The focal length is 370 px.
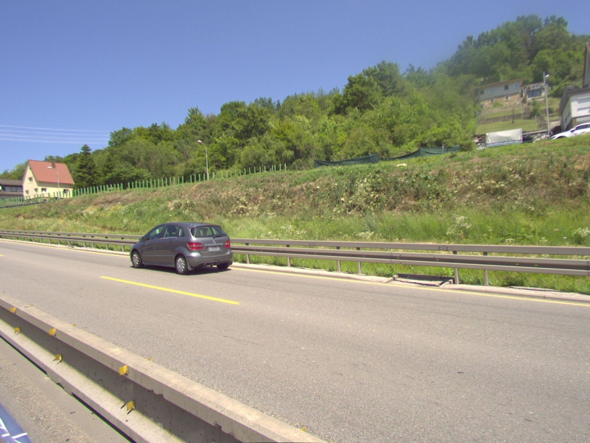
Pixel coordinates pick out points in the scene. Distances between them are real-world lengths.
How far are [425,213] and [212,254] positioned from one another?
16593 mm

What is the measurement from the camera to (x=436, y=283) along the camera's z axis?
931 cm

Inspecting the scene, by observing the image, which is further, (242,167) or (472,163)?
(242,167)

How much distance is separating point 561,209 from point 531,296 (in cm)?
1577

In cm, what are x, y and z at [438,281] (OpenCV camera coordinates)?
(361, 147, 938)

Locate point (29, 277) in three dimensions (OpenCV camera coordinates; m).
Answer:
(-8.12, 1.66, 10.97)

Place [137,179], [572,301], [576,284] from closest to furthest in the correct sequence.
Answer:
[572,301], [576,284], [137,179]

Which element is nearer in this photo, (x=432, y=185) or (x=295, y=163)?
(x=432, y=185)

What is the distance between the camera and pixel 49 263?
15035mm

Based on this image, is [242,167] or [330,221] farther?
[242,167]

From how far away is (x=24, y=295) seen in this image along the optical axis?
7.96 metres

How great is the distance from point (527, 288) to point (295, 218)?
20.0 m

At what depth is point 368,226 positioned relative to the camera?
2095 centimetres

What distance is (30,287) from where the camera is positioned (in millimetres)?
9003

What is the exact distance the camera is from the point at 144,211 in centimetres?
3751

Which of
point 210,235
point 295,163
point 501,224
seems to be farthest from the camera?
point 295,163

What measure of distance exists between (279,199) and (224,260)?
20.8 m

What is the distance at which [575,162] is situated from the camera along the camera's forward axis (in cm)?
2211

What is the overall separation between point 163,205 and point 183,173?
2086 cm

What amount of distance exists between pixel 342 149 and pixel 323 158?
13.1ft

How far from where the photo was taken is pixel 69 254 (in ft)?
64.9

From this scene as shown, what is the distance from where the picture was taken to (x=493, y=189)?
22.4 metres

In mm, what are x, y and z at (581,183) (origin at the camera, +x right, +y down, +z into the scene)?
(15499, -1987, 20512)
